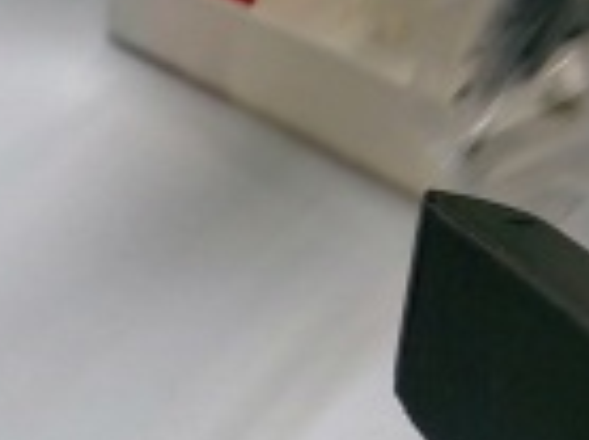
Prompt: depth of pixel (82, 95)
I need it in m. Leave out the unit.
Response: 0.423

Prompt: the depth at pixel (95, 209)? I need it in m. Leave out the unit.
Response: 0.363

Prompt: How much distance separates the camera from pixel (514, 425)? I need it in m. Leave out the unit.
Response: 0.094

